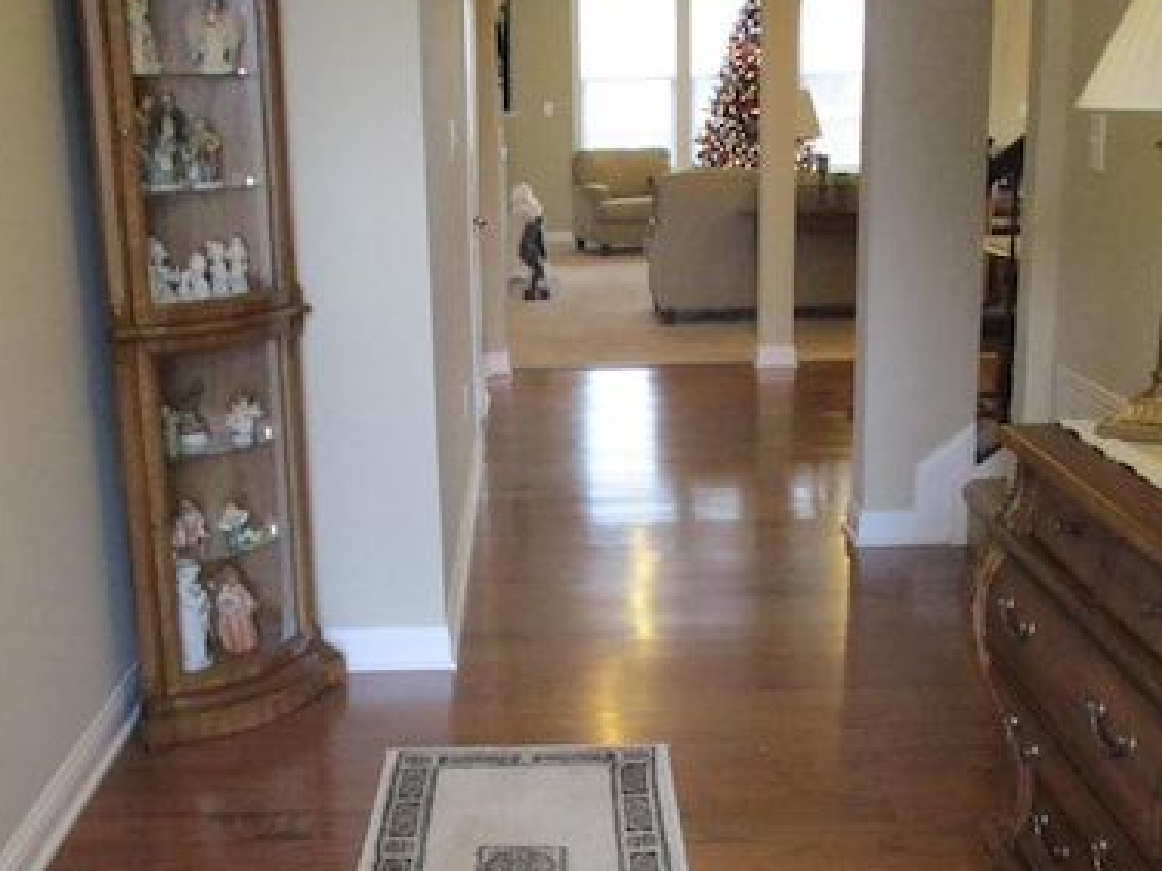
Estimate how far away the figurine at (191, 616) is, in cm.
371.7
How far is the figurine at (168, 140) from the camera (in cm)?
354.7
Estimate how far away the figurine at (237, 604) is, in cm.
382.8
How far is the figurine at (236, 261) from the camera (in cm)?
370.5
